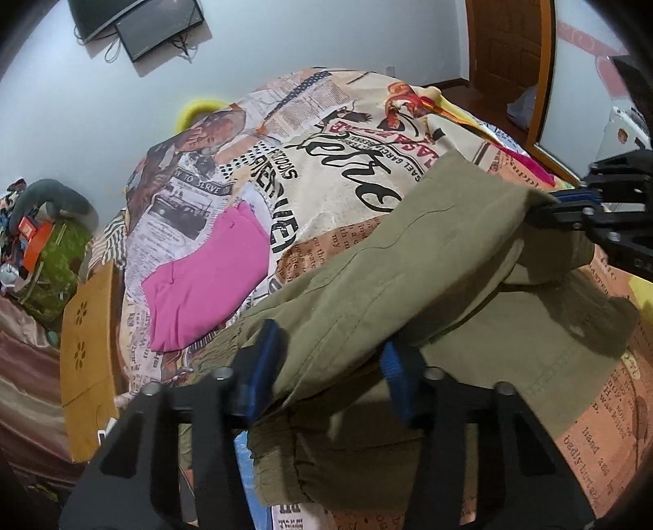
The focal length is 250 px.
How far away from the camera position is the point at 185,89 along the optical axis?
0.913 meters

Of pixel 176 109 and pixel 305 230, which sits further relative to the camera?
pixel 176 109

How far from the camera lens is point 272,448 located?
14.4 cm

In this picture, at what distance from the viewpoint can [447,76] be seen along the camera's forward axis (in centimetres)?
156.5

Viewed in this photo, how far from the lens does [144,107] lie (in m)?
0.850

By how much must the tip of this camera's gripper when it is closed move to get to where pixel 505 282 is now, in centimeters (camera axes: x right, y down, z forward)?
(13.6, -2.0, 2.6)

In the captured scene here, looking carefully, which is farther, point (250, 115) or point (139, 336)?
point (250, 115)

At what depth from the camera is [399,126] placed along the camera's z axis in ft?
1.317

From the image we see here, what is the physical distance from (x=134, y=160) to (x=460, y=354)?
158.7cm

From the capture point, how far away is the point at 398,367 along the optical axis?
82 millimetres

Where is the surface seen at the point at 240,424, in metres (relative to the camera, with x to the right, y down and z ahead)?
(-0.027, 0.050, 0.063)

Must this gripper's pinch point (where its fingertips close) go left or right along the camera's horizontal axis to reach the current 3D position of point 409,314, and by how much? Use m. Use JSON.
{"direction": "right", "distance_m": 0.037}

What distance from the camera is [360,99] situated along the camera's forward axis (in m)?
0.461

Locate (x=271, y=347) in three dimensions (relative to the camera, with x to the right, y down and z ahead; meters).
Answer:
(-0.023, 0.034, 0.095)

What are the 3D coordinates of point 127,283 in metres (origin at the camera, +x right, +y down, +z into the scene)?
(-0.414, 0.043, 0.395)

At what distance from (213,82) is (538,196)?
145.6cm

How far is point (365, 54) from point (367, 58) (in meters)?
0.034

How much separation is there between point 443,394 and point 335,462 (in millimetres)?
110

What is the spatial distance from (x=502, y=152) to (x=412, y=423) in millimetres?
425

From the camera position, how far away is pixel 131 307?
1.201 ft

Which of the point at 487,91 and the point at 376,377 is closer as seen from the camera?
the point at 376,377

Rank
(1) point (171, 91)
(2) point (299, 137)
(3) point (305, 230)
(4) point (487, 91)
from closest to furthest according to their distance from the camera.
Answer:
(3) point (305, 230) → (2) point (299, 137) → (1) point (171, 91) → (4) point (487, 91)

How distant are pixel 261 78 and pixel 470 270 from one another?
1.491m

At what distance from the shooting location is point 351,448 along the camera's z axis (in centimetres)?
12.7

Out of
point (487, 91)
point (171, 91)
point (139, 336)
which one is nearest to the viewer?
point (139, 336)

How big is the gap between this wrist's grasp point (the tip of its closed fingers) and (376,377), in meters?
0.055

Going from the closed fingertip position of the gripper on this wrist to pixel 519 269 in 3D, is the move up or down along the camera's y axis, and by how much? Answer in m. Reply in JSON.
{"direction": "up", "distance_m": 0.030}
